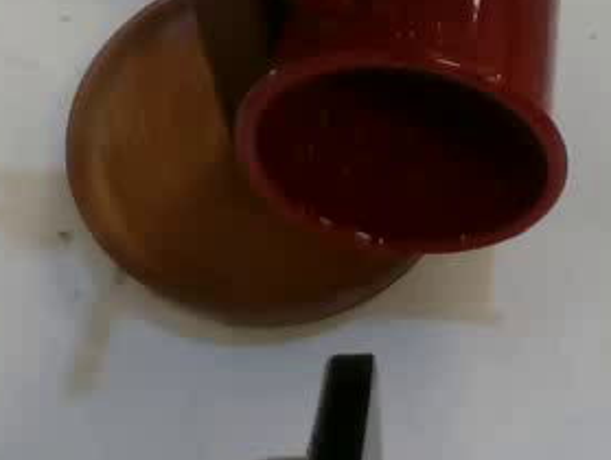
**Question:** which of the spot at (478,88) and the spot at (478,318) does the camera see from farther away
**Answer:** the spot at (478,318)

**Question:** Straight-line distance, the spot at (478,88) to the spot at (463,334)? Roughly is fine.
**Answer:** around 12 centimeters

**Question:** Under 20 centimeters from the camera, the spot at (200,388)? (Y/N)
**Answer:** N

